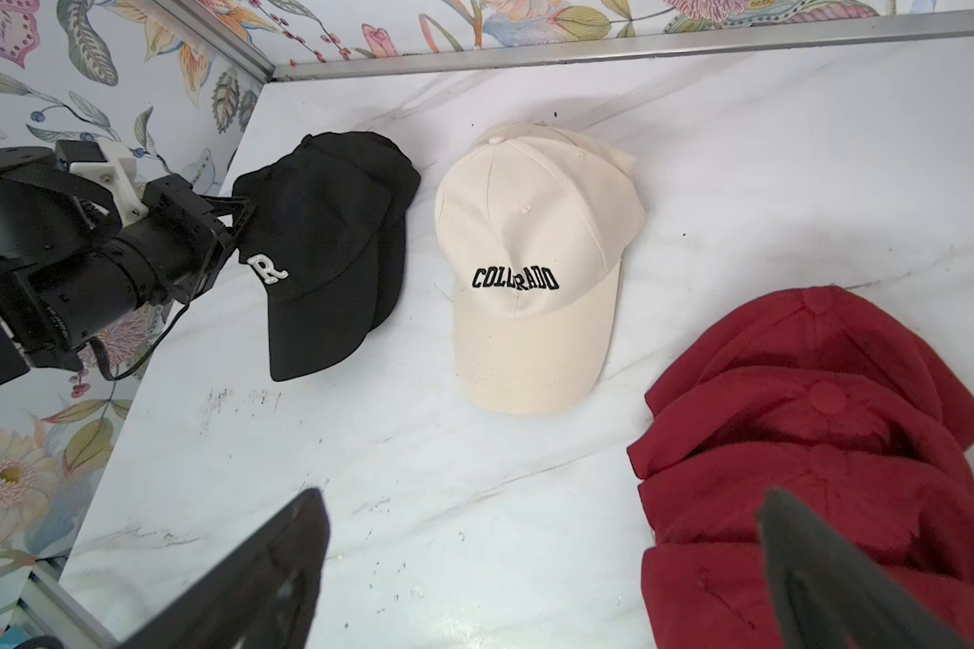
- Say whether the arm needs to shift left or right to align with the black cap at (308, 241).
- Left
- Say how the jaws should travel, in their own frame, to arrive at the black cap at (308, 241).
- Left 23.7 cm; down 8.8 cm; forward 34.4 cm
